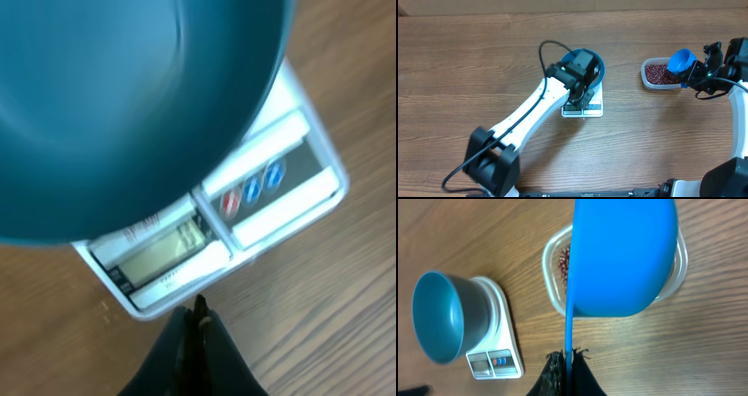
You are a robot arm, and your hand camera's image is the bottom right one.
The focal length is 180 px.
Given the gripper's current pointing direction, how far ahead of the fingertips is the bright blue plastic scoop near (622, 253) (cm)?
0.7 cm
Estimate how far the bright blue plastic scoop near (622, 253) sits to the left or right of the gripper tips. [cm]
2.3 cm right
